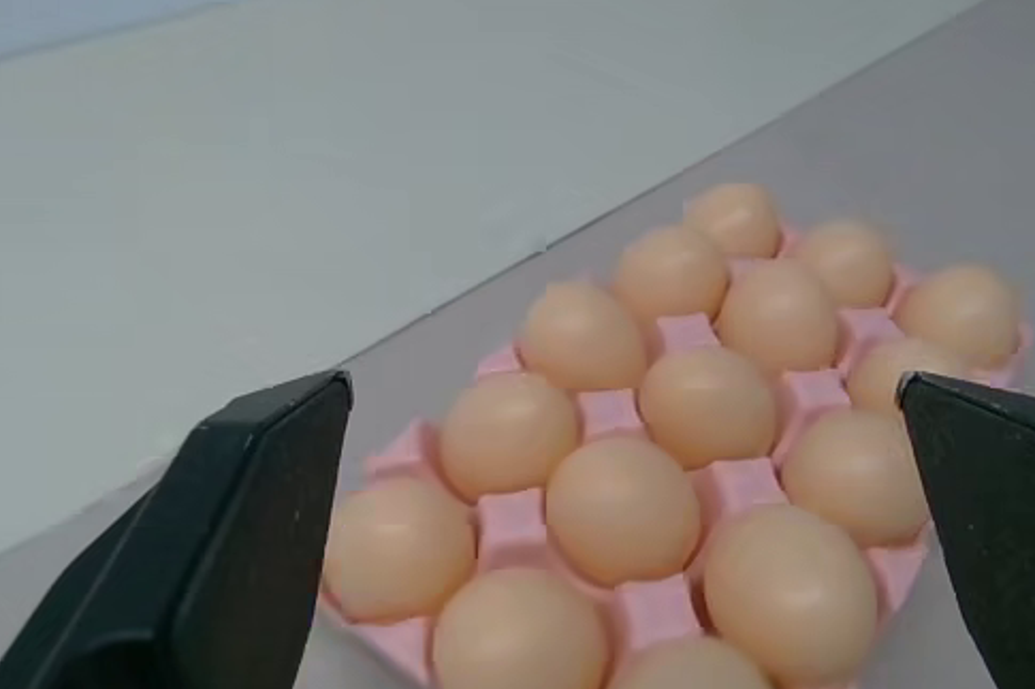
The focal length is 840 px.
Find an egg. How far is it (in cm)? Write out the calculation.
Position in the image: (519, 643)
Opposite edges: (432, 651), (609, 651)
Apparent span = 609 - 432 = 177 px
Actual span: about 4.0 cm
Distance = focal length * actual span / apparent span = 840 * 4.0 / 177 = 19.0 cm
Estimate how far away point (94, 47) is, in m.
0.537
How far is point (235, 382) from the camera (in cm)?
29.7
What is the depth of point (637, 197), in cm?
40.1
